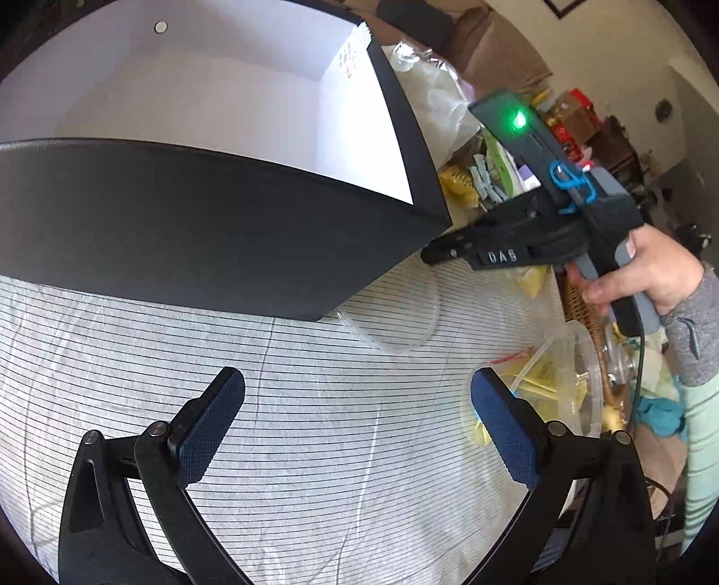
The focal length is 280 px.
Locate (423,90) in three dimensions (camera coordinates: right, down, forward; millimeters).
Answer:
(73, -221, 245)

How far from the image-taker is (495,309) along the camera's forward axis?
0.304 meters

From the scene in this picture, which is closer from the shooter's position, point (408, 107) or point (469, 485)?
point (408, 107)

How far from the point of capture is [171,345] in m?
0.131

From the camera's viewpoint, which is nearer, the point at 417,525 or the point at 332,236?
the point at 332,236

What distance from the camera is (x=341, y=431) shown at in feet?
0.537

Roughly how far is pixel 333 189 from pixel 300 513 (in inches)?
6.88

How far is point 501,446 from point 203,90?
358 mm

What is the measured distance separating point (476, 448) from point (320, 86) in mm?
446

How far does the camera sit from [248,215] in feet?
0.262

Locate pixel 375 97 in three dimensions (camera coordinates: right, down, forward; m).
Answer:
(0.011, -0.119, 0.142)

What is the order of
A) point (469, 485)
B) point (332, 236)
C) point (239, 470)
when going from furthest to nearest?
point (469, 485) → point (239, 470) → point (332, 236)

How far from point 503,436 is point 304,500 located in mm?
128

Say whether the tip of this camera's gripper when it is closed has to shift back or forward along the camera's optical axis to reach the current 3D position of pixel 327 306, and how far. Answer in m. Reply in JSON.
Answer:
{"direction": "forward", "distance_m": 0.028}

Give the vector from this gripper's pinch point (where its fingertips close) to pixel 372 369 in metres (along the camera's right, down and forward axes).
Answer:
(0.011, 0.022, 0.062)

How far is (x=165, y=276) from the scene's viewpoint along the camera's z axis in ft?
0.357

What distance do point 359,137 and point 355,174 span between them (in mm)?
29

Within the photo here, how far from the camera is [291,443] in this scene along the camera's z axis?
145mm

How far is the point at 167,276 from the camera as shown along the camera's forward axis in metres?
0.109

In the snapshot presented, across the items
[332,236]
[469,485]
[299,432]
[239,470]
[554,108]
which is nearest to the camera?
[332,236]

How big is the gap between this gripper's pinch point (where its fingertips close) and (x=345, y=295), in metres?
0.036

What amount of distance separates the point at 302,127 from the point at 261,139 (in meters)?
0.053

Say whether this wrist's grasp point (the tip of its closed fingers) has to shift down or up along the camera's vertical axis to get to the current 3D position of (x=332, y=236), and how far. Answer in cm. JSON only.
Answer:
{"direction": "up", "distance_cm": 5.3}

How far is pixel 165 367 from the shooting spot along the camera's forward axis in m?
0.125

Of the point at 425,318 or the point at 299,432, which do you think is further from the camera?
the point at 425,318

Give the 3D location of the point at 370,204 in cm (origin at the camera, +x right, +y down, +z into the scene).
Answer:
(0.4, -2.6, 8.1)

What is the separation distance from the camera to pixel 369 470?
16.0cm
